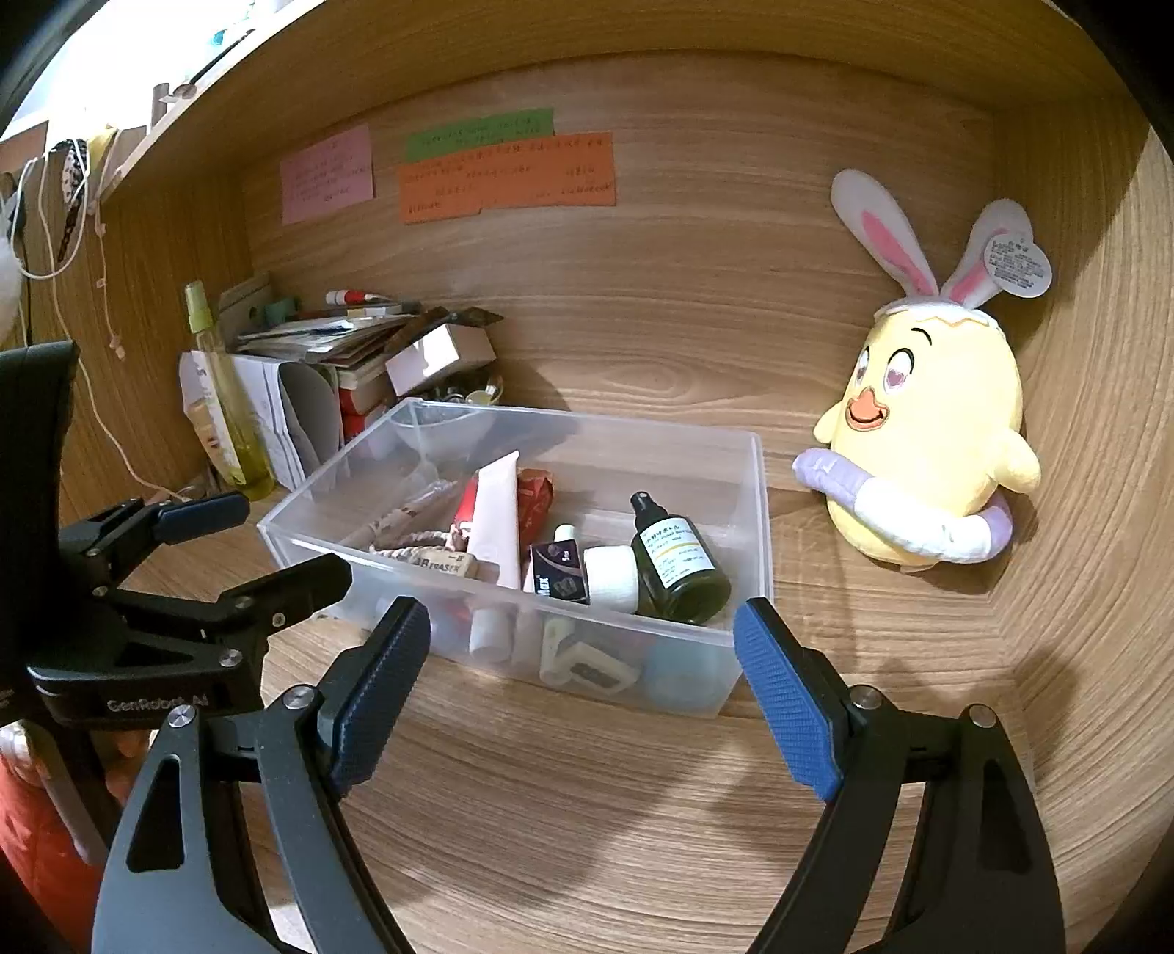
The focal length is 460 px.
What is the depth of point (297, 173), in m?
0.34
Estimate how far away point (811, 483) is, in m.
0.26
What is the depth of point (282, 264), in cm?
41.1
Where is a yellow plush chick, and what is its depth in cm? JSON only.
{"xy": [923, 428], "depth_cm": 19.5}
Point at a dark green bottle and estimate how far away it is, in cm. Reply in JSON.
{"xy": [682, 577], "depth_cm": 21.8}
